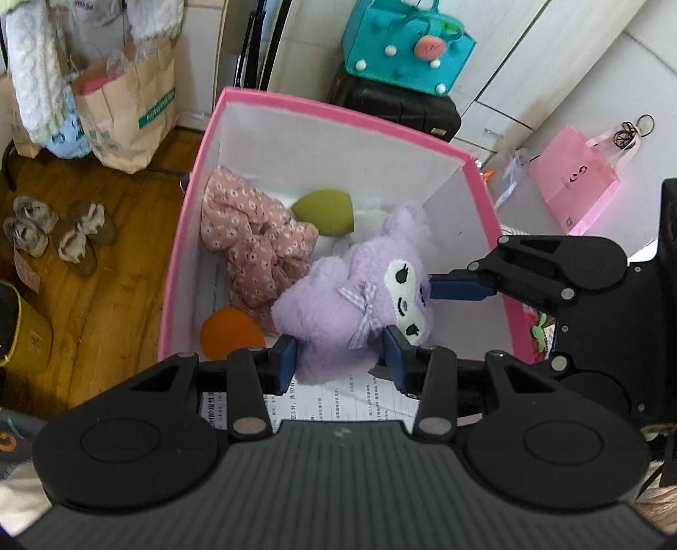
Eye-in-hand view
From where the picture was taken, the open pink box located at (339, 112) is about 0.204 m away.
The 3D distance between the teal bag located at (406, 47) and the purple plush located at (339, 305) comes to 0.707 m.
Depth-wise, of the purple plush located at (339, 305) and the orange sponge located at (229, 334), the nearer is the purple plush.
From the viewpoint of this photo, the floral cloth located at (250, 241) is 0.199 m away.
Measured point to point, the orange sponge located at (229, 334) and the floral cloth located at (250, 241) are 0.061 m apart.
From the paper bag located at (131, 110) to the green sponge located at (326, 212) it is 0.733 m.
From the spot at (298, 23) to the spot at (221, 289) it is 0.803 m.
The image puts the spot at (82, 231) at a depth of 0.730 m.
